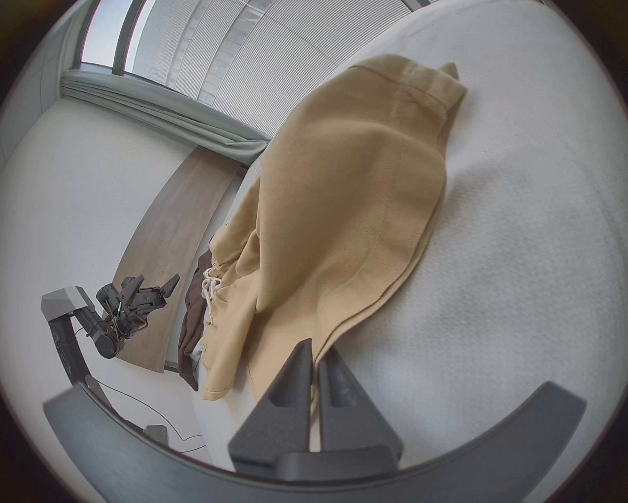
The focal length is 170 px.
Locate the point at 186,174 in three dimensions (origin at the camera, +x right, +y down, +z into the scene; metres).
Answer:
(-0.859, -0.535, 0.929)

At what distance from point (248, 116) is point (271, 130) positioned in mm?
202

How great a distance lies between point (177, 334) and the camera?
667 mm

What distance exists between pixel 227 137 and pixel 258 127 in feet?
0.783

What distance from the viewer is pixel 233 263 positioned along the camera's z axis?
25.9 centimetres

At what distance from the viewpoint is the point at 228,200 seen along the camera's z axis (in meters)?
1.089

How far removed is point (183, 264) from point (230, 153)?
32.33 inches

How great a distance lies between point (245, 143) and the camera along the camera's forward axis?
1.006m

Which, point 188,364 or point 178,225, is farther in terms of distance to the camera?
point 178,225

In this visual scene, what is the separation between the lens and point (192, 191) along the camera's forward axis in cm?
93.3

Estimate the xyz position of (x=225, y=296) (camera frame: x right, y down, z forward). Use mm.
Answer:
(-160, 81, 283)

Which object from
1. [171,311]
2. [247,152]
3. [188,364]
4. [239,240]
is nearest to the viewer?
[239,240]

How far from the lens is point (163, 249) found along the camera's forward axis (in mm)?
743

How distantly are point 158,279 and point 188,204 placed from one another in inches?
19.42

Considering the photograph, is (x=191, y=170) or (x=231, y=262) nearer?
(x=231, y=262)

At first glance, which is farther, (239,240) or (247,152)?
(247,152)

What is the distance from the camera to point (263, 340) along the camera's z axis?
0.438 ft

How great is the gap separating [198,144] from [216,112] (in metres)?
0.258

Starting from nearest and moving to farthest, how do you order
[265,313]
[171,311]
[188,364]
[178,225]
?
[265,313] → [188,364] → [171,311] → [178,225]

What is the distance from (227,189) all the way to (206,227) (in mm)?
344

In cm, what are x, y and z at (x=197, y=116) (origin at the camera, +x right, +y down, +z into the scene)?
(-77.5, -91.2, 80.3)

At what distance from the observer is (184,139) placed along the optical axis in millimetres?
926

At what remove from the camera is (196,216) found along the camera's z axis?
91.6cm
